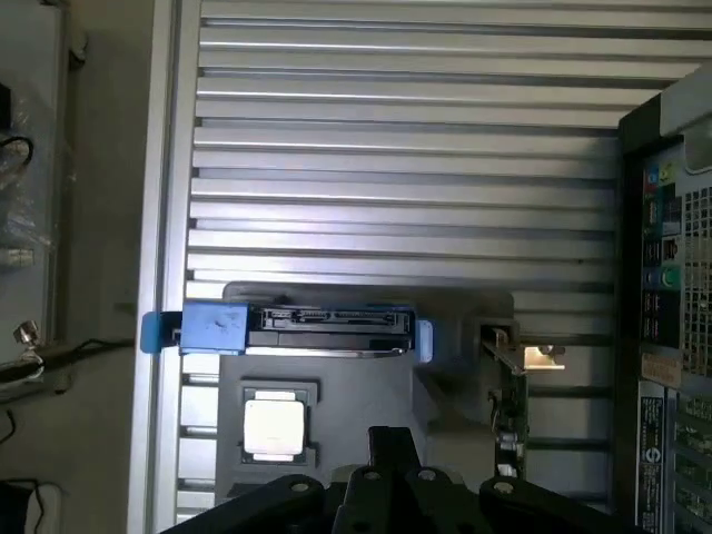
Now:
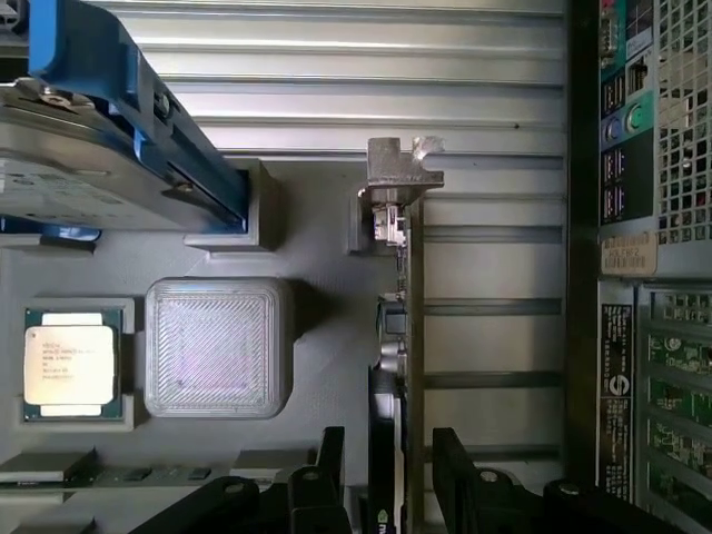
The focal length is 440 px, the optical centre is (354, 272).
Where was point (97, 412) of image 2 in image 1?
[290, 459]
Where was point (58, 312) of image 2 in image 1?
[265, 390]
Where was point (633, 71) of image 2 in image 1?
[667, 243]
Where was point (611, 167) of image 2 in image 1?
[649, 302]
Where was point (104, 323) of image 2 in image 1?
[296, 399]
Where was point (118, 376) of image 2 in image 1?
[305, 436]
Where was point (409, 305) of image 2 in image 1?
[525, 414]
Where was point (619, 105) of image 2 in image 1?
[656, 263]
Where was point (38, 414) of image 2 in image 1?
[251, 459]
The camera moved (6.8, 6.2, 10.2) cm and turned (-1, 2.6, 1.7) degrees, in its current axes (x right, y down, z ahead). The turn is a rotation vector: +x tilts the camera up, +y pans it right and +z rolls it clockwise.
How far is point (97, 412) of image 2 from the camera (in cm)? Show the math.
Match in image 1: (290, 459)
Lens distortion: small
Corrected for the turn = (290, 459) rotated by (1, -2.6, -1.7) degrees = (275, 453)
Disparity in x = 275 - 97 = 178 px
Pixels from centre = 275 - 354 = -79 px
Depth = (focal length * move right - pixels from centre * move ahead) / disparity = (440 * 6.8 - (-79) * 10.2) / 178 = (2992 - (-805.8)) / 178 = 3797.8 / 178 = 21.3 cm
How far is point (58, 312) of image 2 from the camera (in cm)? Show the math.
Match in image 1: (265, 390)
Lens distortion: small
Corrected for the turn = (265, 390) rotated by (1, -2.6, -1.7) degrees = (248, 386)
Disparity in x = 248 - 58 = 190 px
Pixels from centre = 248 - 354 = -106 px
Depth = (focal length * move right - pixels from centre * move ahead) / disparity = (440 * 6.8 - (-106) * 10.2) / 190 = (2992 - (-1081.2)) / 190 = 4073.2 / 190 = 21.4 cm
